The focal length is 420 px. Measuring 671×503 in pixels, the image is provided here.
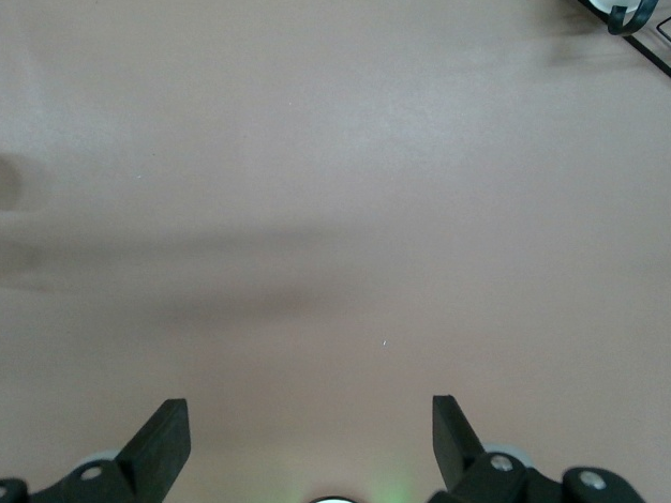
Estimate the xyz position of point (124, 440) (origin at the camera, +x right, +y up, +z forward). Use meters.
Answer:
(-0.350, -0.315, 0.687)

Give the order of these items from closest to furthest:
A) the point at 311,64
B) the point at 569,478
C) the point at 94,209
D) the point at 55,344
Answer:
the point at 569,478 → the point at 311,64 → the point at 94,209 → the point at 55,344

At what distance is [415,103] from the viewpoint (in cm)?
56.9

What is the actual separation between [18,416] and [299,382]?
0.467m

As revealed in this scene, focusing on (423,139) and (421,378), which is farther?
(421,378)

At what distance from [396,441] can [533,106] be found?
554 mm

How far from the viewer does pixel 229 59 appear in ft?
1.850

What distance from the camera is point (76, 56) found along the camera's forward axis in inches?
22.33

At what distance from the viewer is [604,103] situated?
22.11 inches

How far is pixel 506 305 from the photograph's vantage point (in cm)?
62.6

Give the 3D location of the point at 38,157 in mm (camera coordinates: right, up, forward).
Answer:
(-428, 135, 597)

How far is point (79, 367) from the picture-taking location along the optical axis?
662 millimetres

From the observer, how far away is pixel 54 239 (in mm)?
621

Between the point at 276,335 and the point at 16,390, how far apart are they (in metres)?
0.435

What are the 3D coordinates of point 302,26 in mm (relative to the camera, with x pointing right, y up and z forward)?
(-44, 302, 553)

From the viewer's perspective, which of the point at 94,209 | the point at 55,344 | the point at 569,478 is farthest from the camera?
the point at 55,344

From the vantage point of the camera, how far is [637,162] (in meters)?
0.576

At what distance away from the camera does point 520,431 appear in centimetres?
66.9

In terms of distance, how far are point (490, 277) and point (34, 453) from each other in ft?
2.621

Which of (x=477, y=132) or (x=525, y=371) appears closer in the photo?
(x=477, y=132)

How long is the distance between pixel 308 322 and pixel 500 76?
1.463ft

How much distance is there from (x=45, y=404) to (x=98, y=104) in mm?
486

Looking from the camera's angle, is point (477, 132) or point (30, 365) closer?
point (477, 132)
